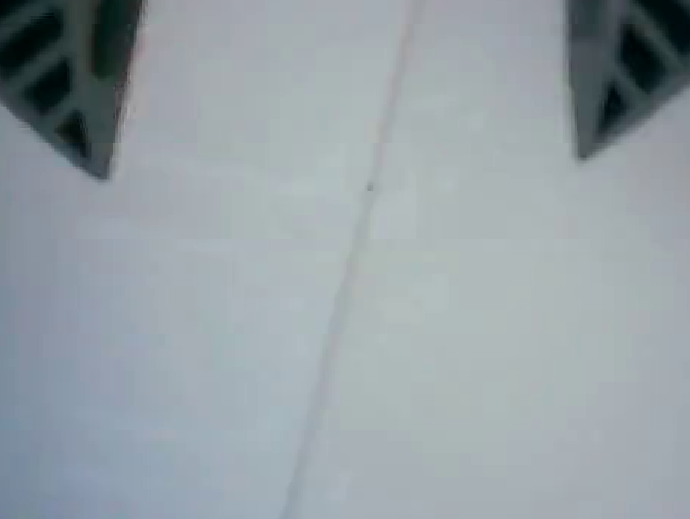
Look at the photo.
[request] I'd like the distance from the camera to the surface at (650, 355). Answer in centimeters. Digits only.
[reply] 29.7
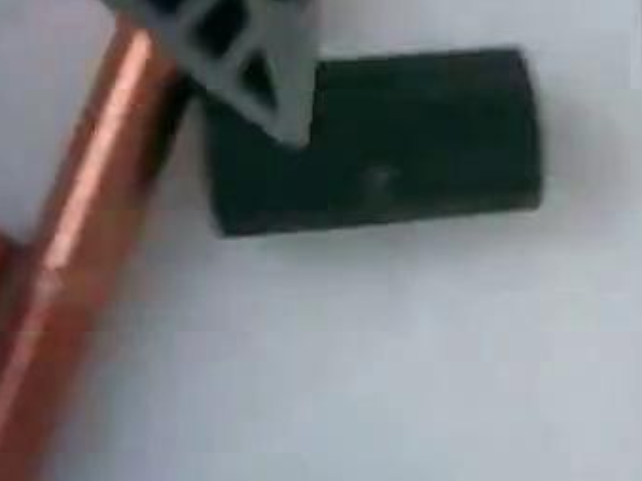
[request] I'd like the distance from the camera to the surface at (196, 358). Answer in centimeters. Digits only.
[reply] 20.5
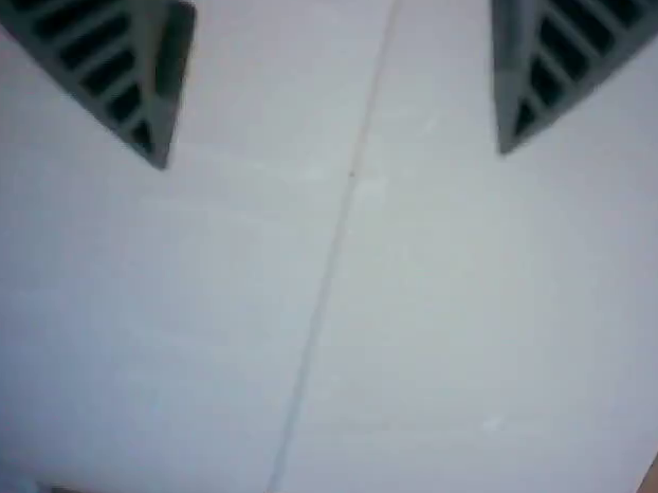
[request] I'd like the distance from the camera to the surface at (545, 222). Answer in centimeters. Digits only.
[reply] 32.2
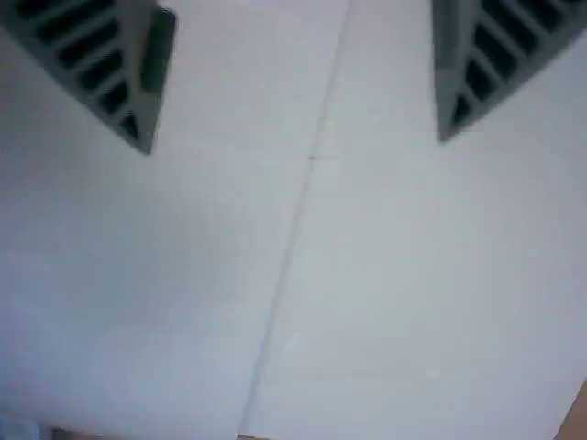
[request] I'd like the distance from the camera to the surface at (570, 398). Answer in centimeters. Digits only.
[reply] 25.5
